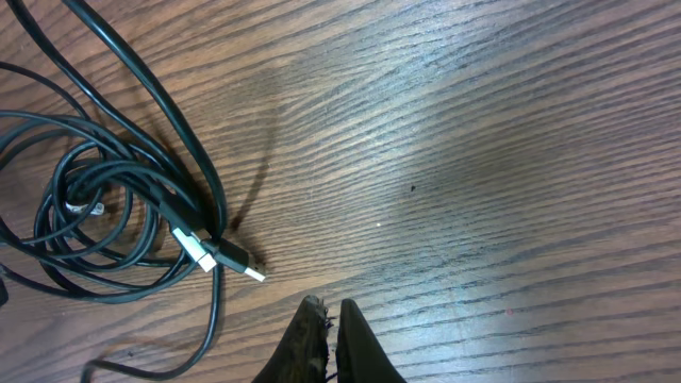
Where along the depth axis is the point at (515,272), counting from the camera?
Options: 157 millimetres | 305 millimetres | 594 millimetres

157 millimetres

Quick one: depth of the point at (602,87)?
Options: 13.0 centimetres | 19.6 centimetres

13.0 centimetres

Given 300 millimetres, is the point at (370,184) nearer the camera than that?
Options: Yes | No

Yes

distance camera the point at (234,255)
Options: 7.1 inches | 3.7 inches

7.1 inches

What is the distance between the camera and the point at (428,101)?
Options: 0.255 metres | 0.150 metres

0.150 metres

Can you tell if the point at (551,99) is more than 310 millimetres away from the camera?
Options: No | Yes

No

